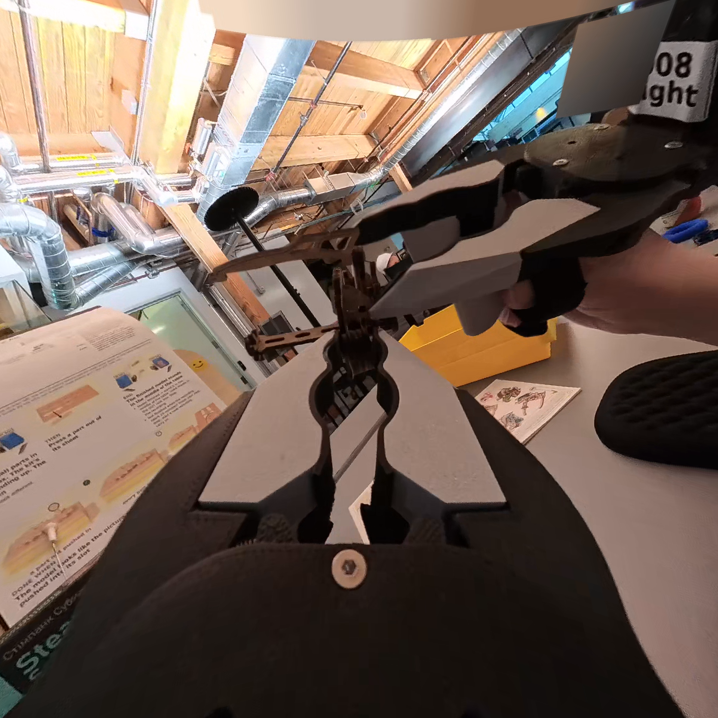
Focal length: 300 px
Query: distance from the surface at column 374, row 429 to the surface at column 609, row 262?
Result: A string stretched from the surface at column 374, row 429 to the surface at column 609, row 262 would measure 505 mm.
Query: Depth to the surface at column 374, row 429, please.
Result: Relative to the camera, the surface at column 374, row 429 sits at a depth of 613 mm.
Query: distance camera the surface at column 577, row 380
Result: Measured from the camera, the surface at column 577, row 380 is 367 mm away.
